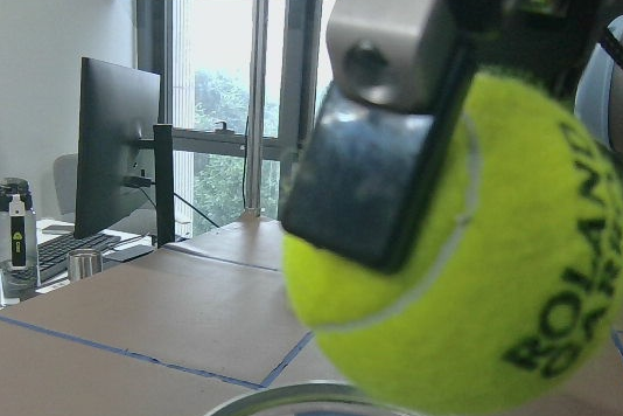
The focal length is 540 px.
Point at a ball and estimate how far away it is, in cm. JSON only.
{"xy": [505, 296], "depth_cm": 9.3}
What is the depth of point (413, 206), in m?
0.09
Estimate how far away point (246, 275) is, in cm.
96.4
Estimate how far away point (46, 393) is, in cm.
54.7
